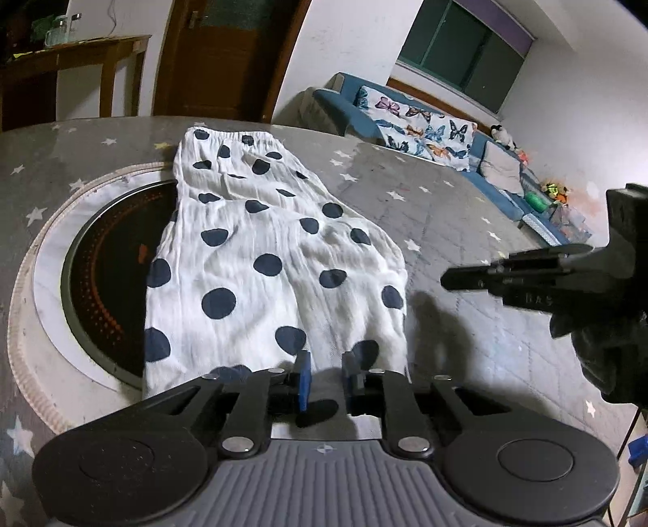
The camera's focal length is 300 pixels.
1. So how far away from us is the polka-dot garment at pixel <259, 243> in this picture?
It's about 0.205 meters away.
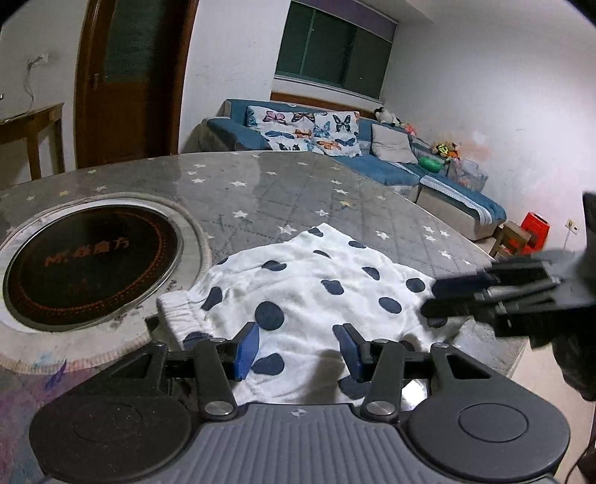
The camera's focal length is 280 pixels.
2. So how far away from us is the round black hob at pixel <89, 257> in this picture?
It's about 0.238 meters away.
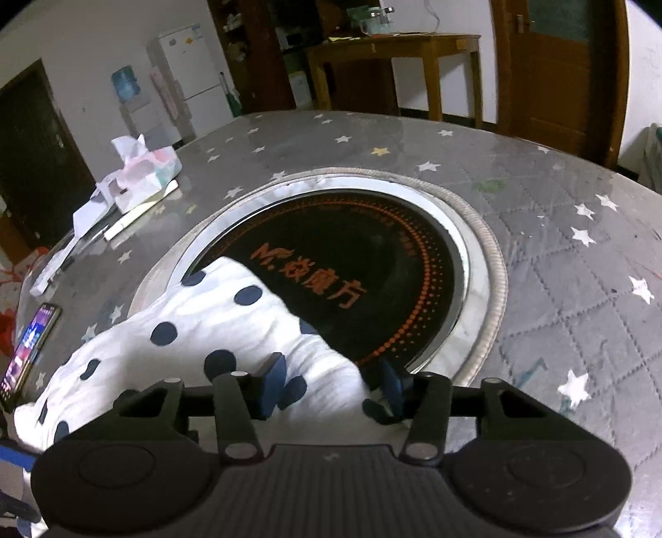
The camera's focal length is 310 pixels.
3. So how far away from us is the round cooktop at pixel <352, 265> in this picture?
It's about 0.231 meters away.
